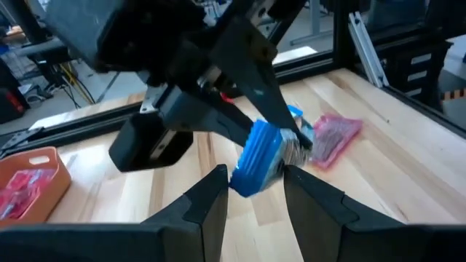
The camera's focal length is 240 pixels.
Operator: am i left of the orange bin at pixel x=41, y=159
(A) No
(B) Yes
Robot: (A) No
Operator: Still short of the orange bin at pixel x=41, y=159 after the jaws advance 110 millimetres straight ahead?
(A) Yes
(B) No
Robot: (A) Yes
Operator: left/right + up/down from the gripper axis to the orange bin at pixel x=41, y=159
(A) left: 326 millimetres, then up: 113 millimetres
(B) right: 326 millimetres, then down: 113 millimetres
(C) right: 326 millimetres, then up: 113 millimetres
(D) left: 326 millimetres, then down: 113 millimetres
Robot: (D) left: 326 millimetres, then down: 113 millimetres
